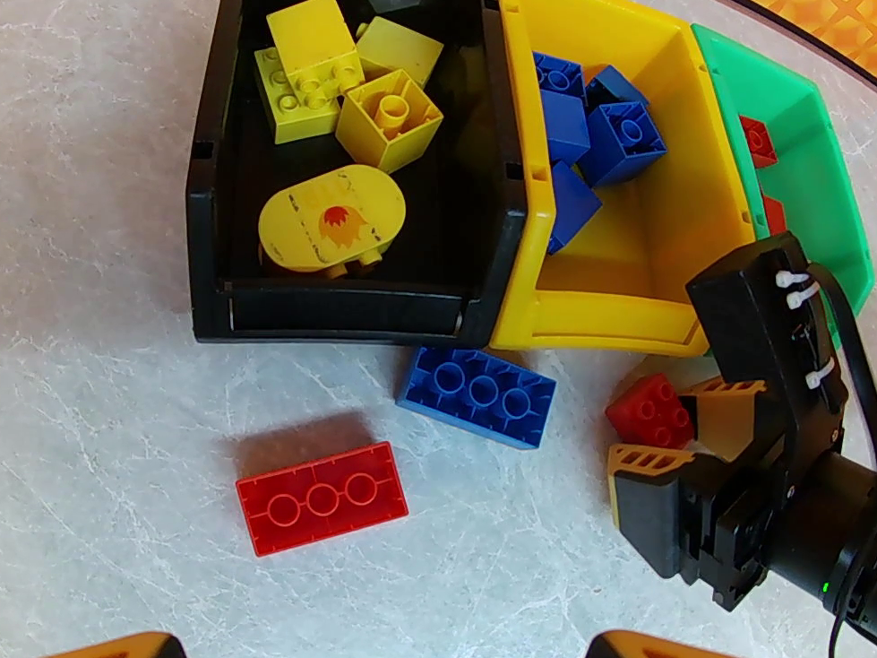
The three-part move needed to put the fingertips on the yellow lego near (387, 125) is 2.2 centimeters to the right, 5.9 centimeters up and 20.8 centimeters forward.
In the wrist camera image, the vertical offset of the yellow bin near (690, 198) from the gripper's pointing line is 3.4 centimeters up.
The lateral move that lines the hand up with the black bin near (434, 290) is 3.7 centimeters to the right.
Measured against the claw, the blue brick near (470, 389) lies right.
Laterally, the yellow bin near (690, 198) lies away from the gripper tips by 17.6 centimeters to the right.
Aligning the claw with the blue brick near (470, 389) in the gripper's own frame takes 5.5 centimeters to the right and 4.5 centimeters down.
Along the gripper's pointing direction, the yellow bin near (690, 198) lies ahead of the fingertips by 20.4 centimeters.
